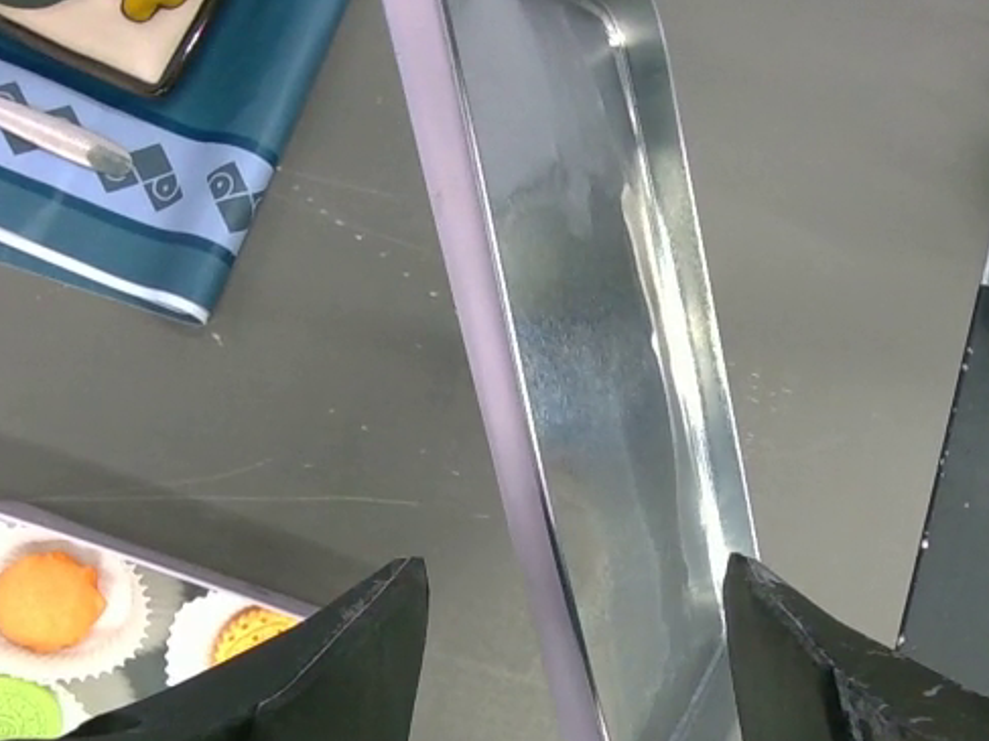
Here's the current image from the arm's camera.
> Horizontally speaking, is the lid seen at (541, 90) between the orange cookie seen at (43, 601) and the right edge of the image?
yes
> Switching this landscape shot to portrait by rotating it 90 degrees to the right, is the lid above or below the orange cookie?
below
> Treating the image as a 2D array with row 0 at the bottom, is the lid in a higher-numbered row than the orange cookie?
yes
